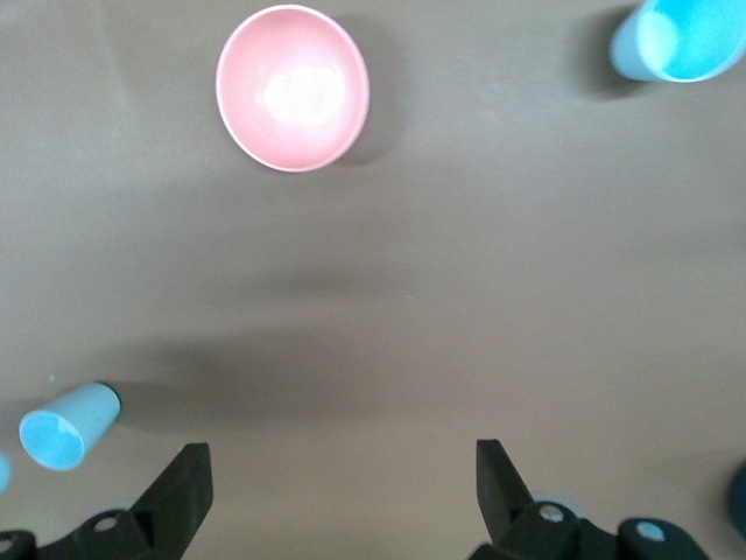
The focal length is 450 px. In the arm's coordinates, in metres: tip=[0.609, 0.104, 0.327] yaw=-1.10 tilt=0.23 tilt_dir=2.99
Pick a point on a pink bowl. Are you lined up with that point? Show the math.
Pink bowl: at (291, 89)
Going straight down, the gripper lands at: (404, 244)
Error right in the picture ≈ -0.106 m
Error up in the picture ≈ 0.153 m
Picture right, in the arm's axes = (cos(yaw), sin(yaw)) = (cos(-1.10), sin(-1.10)) = (0.454, -0.891)
Picture up, in the arm's axes = (-sin(yaw), cos(yaw)) = (0.891, 0.454)
Move = error right · picture right + error up · picture up = -0.106 · (0.454, -0.891) + 0.153 · (0.891, 0.454) = (0.088, 0.164) m
New position = tip + move = (0.609, 0.104) + (0.088, 0.164) = (0.697, 0.268) m
Distance to move = √(0.088² + 0.164²) = 0.186 m
Lined up (within 0.02 m)? 0.186 ≥ 0.02, so no
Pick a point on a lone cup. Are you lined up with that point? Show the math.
Lone cup: at (676, 37)
Going straight down, the gripper lands at: (404, 244)
Error right in the picture ≈ 0.234 m
Error up in the picture ≈ 0.187 m
Picture right, in the arm's axes = (cos(yaw), sin(yaw)) = (cos(-1.10), sin(-1.10)) = (0.454, -0.891)
Picture up, in the arm's axes = (-sin(yaw), cos(yaw)) = (0.891, 0.454)
Move = error right · picture right + error up · picture up = 0.234 · (0.454, -0.891) + 0.187 · (0.891, 0.454) = (0.273, -0.124) m
New position = tip + move = (0.609, 0.104) + (0.273, -0.124) = (0.882, -0.020) m
Distance to move = √(0.273² + (-0.124)²) = 0.300 m
Lined up (within 0.02 m)? 0.300 ≥ 0.02, so no
